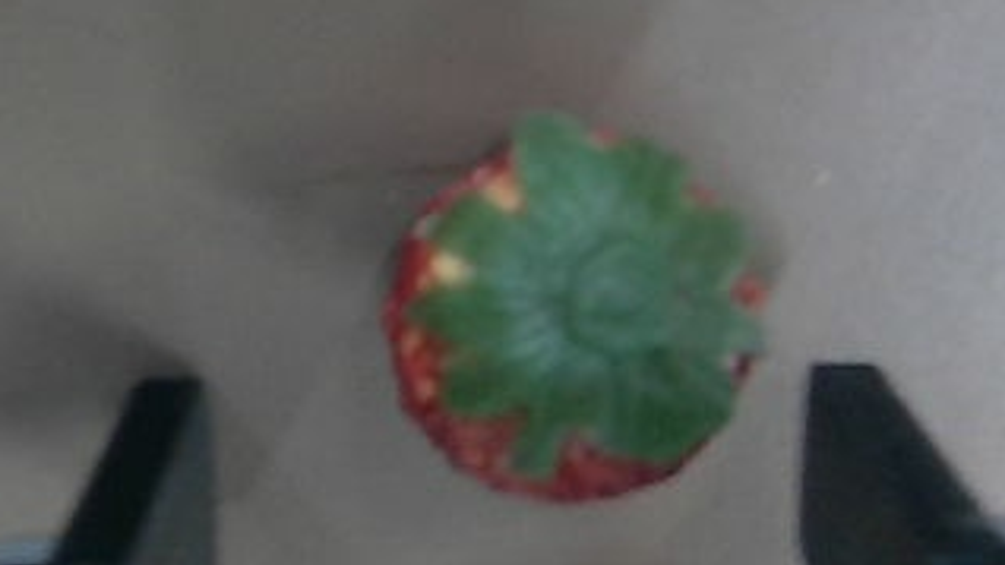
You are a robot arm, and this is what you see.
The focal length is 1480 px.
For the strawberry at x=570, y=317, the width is 0.03 m.
